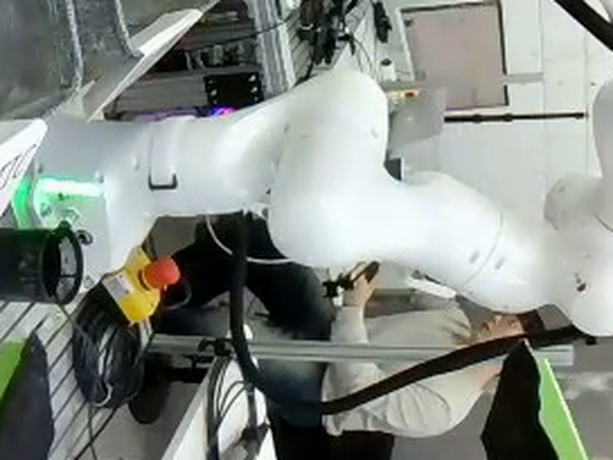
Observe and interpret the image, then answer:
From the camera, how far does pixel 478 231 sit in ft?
2.600

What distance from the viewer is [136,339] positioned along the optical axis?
1.127 metres

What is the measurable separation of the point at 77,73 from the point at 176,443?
2.112ft

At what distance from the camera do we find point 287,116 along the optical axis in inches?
34.21

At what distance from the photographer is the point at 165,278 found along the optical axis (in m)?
1.046

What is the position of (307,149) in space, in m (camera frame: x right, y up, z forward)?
(0.002, 0.080, 0.820)

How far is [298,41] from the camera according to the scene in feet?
6.727

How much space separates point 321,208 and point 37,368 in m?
0.669

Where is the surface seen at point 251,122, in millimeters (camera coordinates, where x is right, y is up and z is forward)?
(-59, 115, 875)

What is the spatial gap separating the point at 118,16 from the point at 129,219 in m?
0.334

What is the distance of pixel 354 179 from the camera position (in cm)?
80.3

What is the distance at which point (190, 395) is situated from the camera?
4.071 ft

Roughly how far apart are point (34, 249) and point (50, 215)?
10.4cm

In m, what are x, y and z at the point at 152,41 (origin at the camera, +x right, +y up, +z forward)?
(-0.132, 0.163, 0.685)

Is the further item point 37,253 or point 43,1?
point 37,253

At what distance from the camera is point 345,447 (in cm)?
246.3

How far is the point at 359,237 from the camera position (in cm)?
80.3

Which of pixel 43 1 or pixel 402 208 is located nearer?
pixel 43 1

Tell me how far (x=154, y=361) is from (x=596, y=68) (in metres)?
2.796

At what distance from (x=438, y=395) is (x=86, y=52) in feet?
6.452
